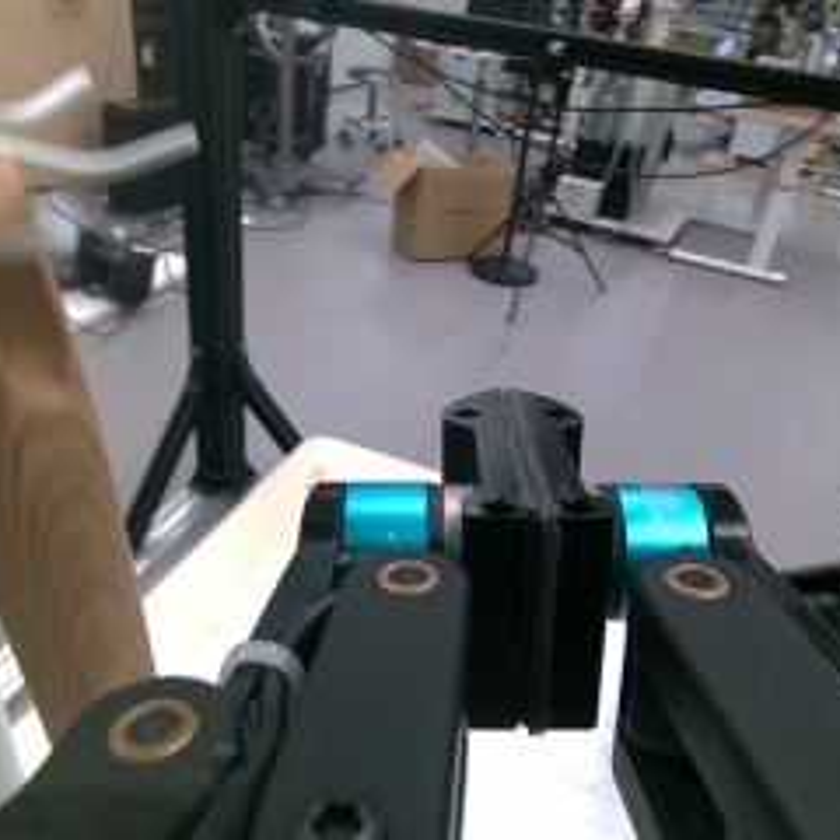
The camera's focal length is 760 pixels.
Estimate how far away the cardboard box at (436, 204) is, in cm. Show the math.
Real size ≈ 44.5 cm
Opposite edges: (397, 204), (509, 204)
Size in the image = 509 − 397 = 112 px
Depth = focal length × real size / size in the image = 760 × 44.5 / 112 = 302.0 cm
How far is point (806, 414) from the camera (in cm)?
231.0
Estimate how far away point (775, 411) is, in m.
2.300
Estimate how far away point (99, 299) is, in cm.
234.1
